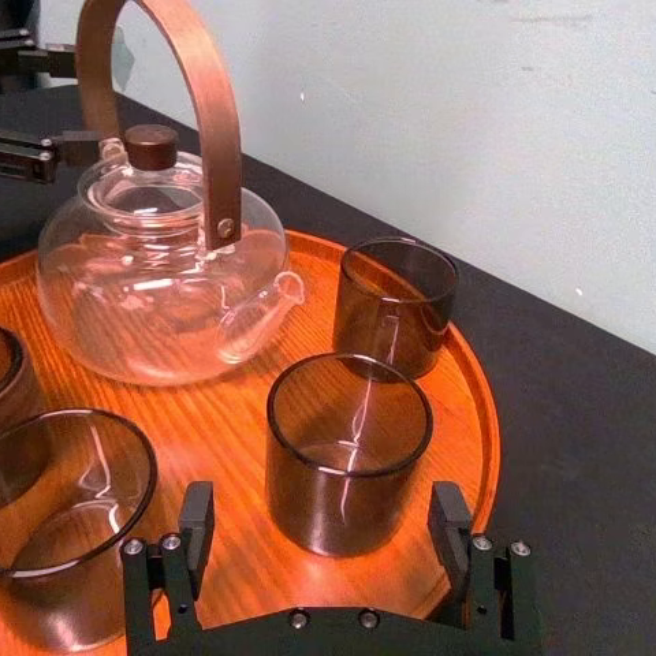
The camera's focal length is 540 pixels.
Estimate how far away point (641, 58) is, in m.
0.305
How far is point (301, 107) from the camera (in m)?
0.516
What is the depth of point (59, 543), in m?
0.225
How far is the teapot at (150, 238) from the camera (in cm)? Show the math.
Real span: about 18.4 cm
Opposite edges: (77, 39), (202, 379)
Span in the image = sqrt((202 - 77)^2 + (379 - 39)^2) = 362 px
Distance from the camera = focal length * real span / span in the image = 540 * 18.4 / 362 = 27.4 cm
